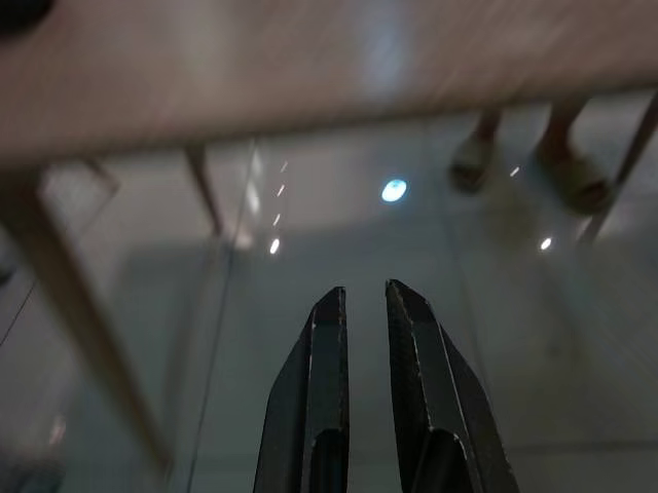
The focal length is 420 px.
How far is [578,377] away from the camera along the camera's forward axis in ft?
2.586

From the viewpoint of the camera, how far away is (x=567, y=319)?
0.816 m

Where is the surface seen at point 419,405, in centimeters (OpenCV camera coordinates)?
(1.5, 2.7, 7.0)

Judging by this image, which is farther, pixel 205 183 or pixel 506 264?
pixel 205 183

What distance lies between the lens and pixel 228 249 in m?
1.020

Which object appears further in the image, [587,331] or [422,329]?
[587,331]

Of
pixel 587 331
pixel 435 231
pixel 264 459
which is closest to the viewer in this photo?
pixel 264 459

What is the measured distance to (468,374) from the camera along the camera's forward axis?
2.98 inches

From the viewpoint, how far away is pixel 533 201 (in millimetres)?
944

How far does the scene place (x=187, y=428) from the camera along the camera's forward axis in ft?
2.514

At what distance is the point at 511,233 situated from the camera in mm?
907

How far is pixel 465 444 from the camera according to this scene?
6.3 centimetres

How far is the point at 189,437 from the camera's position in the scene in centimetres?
75.7

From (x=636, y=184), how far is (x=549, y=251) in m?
0.270

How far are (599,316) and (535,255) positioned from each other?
0.544ft

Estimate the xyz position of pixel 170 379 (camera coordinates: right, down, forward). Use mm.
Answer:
(-325, 266, 831)

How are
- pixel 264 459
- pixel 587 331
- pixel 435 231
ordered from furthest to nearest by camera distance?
pixel 435 231 > pixel 587 331 > pixel 264 459

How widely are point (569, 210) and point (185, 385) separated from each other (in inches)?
34.91

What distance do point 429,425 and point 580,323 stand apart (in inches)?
35.05

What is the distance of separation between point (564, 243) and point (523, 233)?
0.083 meters

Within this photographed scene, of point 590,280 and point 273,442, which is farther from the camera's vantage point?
point 590,280

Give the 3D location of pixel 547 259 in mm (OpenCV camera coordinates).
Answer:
(444, 27, 865)
